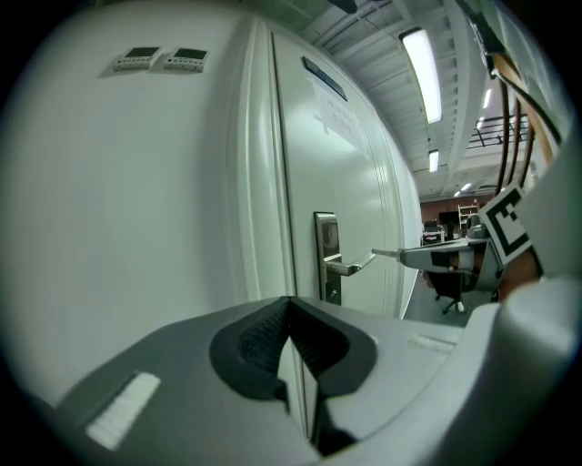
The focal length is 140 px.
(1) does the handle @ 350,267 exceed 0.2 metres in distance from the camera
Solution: Yes
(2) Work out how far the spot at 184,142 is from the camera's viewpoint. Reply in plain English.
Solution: In camera coordinates, the spot at 184,142 has a depth of 14 centimetres.
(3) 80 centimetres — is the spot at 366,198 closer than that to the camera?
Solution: Yes
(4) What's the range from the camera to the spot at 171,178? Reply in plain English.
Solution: The spot at 171,178 appears at a camera distance of 13 centimetres.
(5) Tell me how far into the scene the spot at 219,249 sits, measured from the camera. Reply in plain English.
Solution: From the lens, the spot at 219,249 is about 17 centimetres away.
